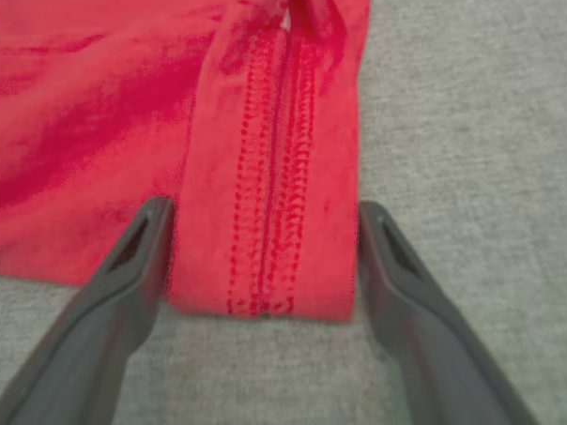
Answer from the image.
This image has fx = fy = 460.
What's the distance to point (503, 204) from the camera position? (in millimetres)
About 103 mm

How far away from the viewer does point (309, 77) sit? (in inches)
About 4.7 in

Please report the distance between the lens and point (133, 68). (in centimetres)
About 12.1 cm

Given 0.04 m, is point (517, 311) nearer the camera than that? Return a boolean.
False

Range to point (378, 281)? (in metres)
About 0.086 m

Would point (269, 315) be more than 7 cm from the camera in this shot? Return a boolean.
True

